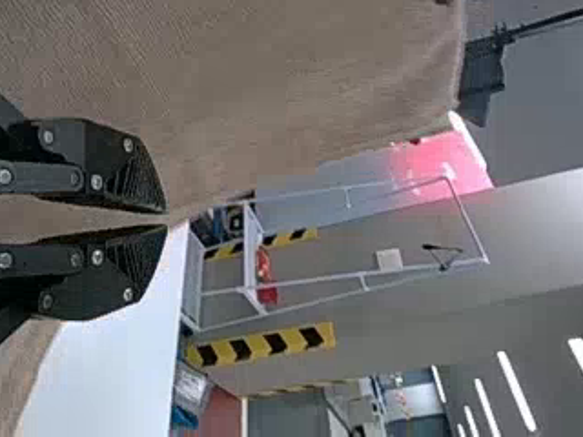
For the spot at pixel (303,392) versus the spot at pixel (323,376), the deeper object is the spot at pixel (303,392).
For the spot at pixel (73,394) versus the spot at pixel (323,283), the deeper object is the spot at pixel (323,283).
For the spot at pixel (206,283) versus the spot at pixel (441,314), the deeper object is the spot at pixel (206,283).
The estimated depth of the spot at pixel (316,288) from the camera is 2.15 m.
